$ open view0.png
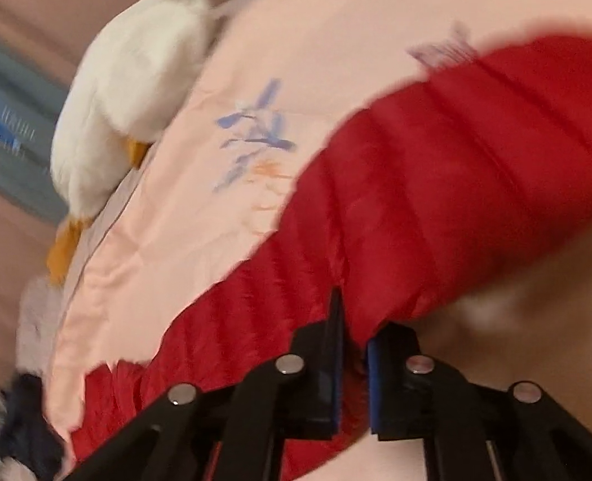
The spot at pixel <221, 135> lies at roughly 17.6 in from the camera.
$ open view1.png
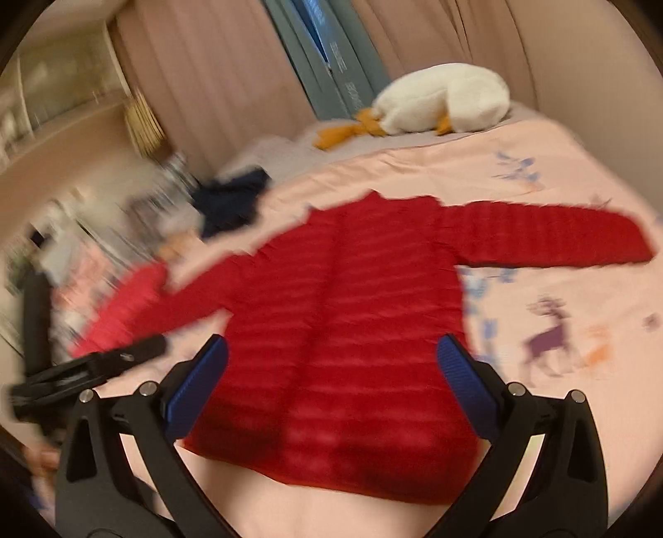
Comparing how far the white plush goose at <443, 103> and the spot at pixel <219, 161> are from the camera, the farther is the spot at pixel <219, 161>.
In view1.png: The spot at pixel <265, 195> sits 31.7 in from the camera.
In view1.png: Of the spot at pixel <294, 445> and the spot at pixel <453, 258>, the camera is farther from the spot at pixel <453, 258>.
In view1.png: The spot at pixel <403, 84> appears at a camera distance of 27.1 in.
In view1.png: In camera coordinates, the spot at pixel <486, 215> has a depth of 14.9 in.
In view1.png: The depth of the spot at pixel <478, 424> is 2.6 in.
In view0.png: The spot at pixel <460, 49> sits 7.4 in from the camera.
